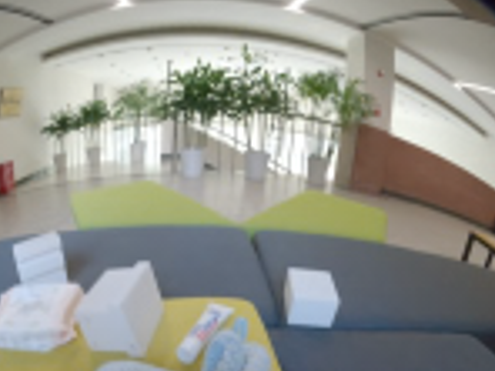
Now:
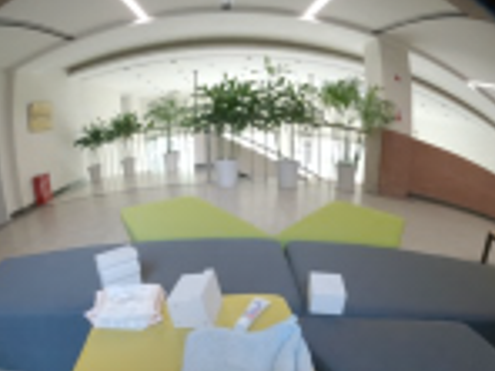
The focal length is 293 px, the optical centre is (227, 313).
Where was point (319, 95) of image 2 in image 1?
[295, 85]
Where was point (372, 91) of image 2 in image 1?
[352, 85]
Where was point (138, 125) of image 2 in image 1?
[107, 112]
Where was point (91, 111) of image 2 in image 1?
[62, 99]
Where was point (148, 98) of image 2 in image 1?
[120, 86]
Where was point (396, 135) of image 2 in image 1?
[373, 130]
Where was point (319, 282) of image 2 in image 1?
[301, 282]
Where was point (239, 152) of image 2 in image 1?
[206, 142]
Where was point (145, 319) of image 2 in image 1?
[50, 337]
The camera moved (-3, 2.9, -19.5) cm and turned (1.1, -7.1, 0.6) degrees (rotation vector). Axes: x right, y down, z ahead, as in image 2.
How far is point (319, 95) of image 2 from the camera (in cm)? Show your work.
In image 1: (295, 85)
Lens distortion: too large to triangulate
Depth by eye ≈ 309.9 cm
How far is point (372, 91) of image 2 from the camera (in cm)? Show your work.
In image 1: (352, 85)
Lens distortion: too large to triangulate
Depth by eye ≈ 283.5 cm
